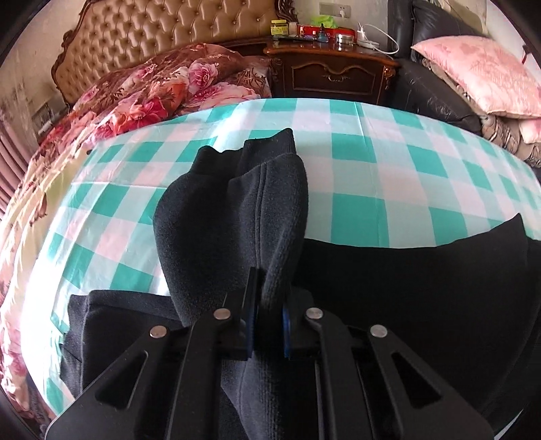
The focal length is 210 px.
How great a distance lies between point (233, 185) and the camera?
0.611 ft

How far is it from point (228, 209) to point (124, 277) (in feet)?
0.496

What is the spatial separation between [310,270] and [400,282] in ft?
0.241

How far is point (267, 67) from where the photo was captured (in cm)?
80.2

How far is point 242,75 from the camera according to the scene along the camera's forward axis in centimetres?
71.5

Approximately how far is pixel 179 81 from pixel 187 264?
695mm

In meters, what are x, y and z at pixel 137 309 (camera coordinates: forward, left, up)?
(0.151, 0.121, -0.080)

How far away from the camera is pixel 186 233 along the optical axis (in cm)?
15.1

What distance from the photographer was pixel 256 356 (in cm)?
8.6

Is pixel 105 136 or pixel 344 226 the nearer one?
pixel 344 226

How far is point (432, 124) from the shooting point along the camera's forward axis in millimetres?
266

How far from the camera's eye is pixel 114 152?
32.6cm

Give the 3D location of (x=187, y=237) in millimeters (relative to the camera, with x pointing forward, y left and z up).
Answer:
(149, 62, -11)

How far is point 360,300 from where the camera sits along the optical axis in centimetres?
13.0

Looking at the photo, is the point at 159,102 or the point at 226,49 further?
the point at 226,49

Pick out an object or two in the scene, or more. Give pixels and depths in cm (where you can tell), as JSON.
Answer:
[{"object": "black pants", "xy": [237, 217], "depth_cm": 15.8}, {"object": "floral quilt", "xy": [152, 91], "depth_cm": 51.2}, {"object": "dark wooden nightstand", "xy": [331, 74], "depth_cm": 68.3}, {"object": "pink pillow", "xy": [480, 74]}, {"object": "green-and-white checked tablecloth", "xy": [389, 162], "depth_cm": 22.3}, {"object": "tufted headboard", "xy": [162, 37]}]

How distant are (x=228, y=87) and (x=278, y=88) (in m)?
0.242
